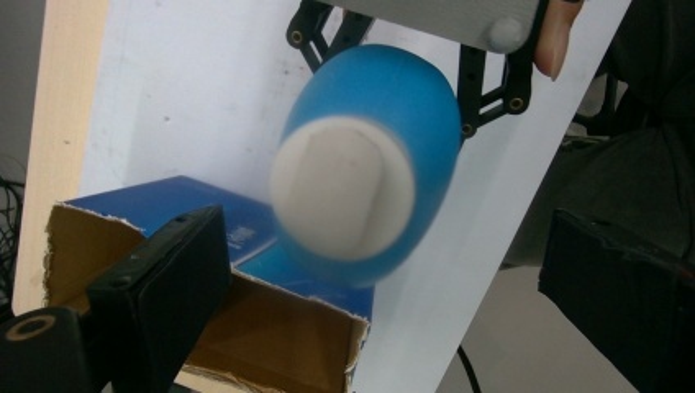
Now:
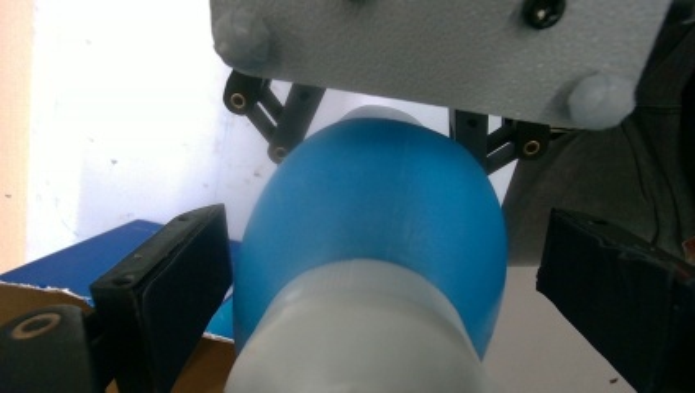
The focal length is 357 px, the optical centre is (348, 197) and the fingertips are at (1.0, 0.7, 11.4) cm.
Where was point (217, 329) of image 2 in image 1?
[256, 272]
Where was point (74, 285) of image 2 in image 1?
[131, 216]
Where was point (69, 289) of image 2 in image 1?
[127, 219]
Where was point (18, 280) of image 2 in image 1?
[84, 206]
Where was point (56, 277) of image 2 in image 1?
[115, 209]
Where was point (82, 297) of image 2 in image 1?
[138, 228]
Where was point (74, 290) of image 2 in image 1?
[131, 221]
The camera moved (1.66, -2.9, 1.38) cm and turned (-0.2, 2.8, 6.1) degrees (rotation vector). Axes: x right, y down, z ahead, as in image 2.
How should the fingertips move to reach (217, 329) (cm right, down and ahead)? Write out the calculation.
Same point in image 1: (256, 272)
Lens distortion: small
Without the rotation = (256, 272) rotated by (0.2, -2.8, -6.1) degrees = (246, 282)
Parallax in y = 282 - 329 = -47 px
Pixels from centre = 282 - 197 = 85 px
Depth = (focal length * move down - pixels from centre * move ahead) / parallax = (357 * (-2.9) - 85 * 1.38) / (-47) = (-1035.3 - 117.3) / (-47) = -1152.6 / (-47) = 24.5 cm
Right of the camera: about -9.0 cm
Down from the camera: about 9.2 cm
From the fingertips = (right, down, depth) - fingertips = (-9.0, 9.2, 24.5) - (1.0, 0.7, 11.4) = (-10.0, 8.5, 13.1) cm
Is that point where the fingertips would close? no
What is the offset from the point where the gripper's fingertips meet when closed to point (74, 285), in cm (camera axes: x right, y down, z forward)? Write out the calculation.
Same point in image 1: (131, 216)
Lens distortion: small
Without the rotation = (131, 216) rotated by (0.2, -2.8, -6.1) degrees = (110, 240)
Parallax in y = 240 - 285 = -45 px
Pixels from centre = 240 - 197 = 43 px
Depth = (focal length * move down - pixels from centre * move ahead) / parallax = (357 * (-2.9) - 43 * 1.38) / (-45) = (-1035.3 - 59.34) / (-45) = -1094.64 / (-45) = 24.3 cm
Right of the camera: about -18.8 cm
Down from the camera: about 6.1 cm
From the fingertips = (right, down, depth) - fingertips = (-18.8, 6.1, 24.3) - (1.0, 0.7, 11.4) = (-19.8, 5.4, 12.9) cm
Is that point where the fingertips would close? no
